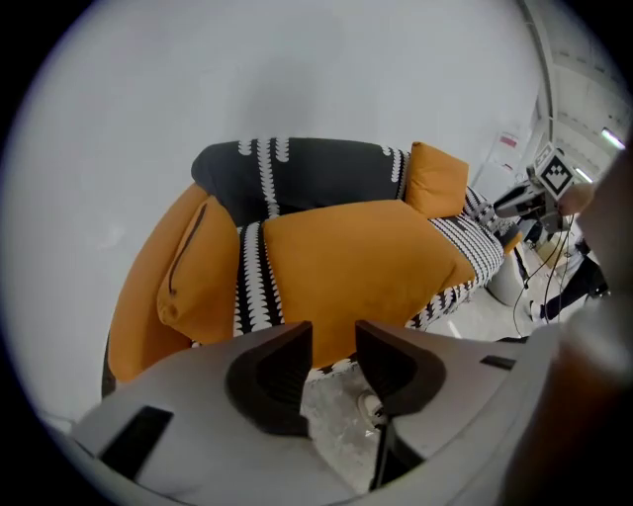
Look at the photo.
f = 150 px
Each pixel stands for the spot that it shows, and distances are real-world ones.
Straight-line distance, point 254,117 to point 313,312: 622 millimeters.
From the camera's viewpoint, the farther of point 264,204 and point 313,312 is point 264,204.
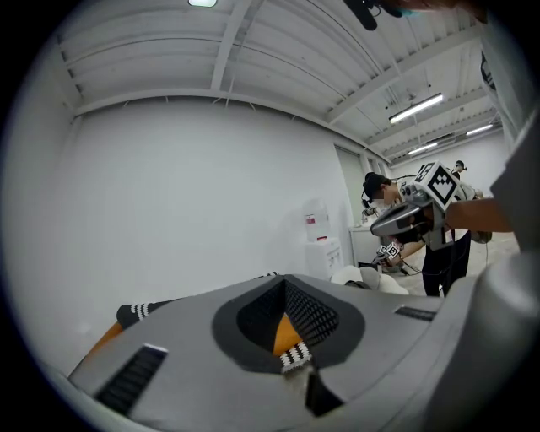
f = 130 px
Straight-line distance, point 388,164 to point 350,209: 3924 millimeters.
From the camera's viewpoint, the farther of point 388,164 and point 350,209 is point 388,164.
